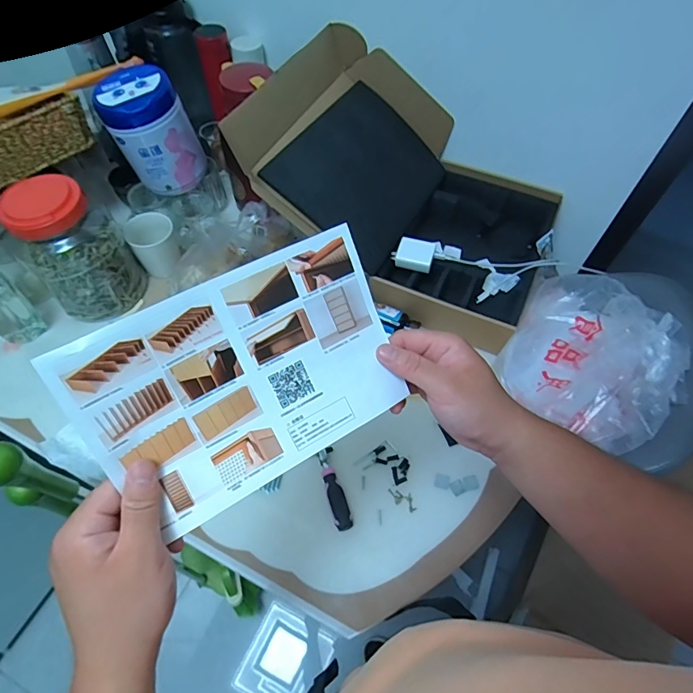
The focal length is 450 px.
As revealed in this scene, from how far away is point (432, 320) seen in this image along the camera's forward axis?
76.1cm

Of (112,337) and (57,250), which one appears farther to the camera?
(57,250)

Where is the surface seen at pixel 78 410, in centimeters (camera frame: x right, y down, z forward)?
(-15.3, 3.7, 25.8)

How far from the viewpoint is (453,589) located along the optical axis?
1.215 meters

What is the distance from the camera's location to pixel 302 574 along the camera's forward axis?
59.8 centimetres

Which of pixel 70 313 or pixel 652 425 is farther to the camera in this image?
pixel 70 313

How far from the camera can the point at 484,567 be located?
1.240 metres

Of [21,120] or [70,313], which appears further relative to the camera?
[70,313]

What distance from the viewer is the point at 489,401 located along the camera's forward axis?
13.02 inches

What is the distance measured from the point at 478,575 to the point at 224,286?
1236 millimetres

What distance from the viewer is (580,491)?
1.045 ft

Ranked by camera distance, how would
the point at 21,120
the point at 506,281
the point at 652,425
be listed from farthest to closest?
the point at 506,281 → the point at 21,120 → the point at 652,425

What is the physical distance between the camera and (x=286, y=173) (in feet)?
2.398

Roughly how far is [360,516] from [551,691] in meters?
0.418

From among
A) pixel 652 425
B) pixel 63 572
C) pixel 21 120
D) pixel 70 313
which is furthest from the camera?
pixel 70 313

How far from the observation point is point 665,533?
306 mm

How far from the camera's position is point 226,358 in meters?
0.301

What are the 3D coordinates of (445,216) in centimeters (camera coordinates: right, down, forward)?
(19.8, -25.9, 90.2)

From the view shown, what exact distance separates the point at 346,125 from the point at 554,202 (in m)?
0.429

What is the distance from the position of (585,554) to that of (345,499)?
13.52 inches

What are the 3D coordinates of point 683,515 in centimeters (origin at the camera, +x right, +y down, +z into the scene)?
(22.9, 11.5, 30.7)

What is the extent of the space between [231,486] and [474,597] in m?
1.160

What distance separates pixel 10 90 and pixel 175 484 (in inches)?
36.23
